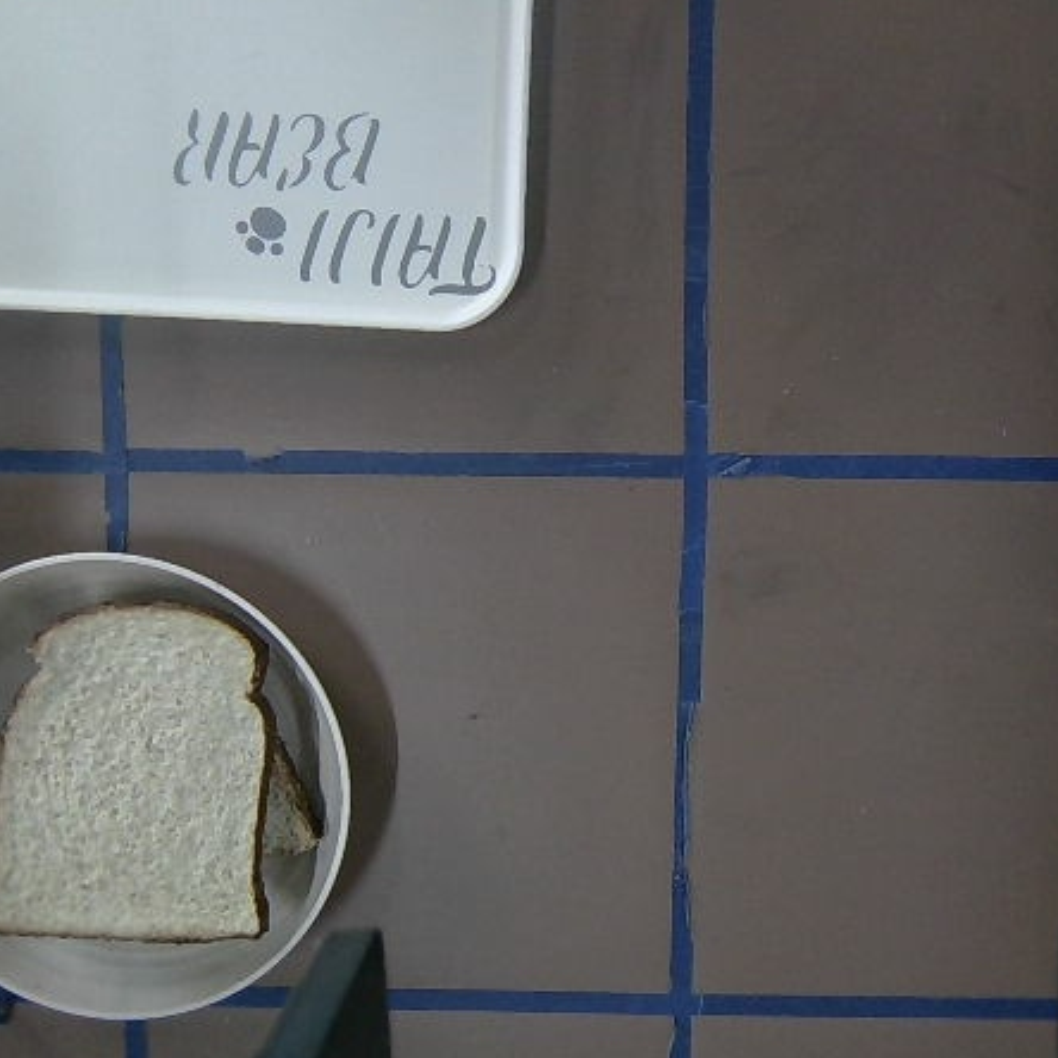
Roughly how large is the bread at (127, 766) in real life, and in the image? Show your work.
Physical span ≈ 13.2 cm
Opposite edges: (123, 937), (132, 605)
Apparent span = √((132 − 123)² + (937 − 605)²) = 332 px
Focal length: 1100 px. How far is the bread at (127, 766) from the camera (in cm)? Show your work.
Distance from the camera = focal length × physical span ÷ apparent span = 1100 × 13.2 ÷ 332 = 43.7 cm
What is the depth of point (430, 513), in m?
0.467
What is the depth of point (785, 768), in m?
0.478
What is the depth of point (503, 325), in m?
0.458
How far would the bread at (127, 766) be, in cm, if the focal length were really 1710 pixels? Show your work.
Distance from the camera = focal length × physical span ÷ apparent span = 1710 × 13.2 ÷ 332 = 68.0 cm
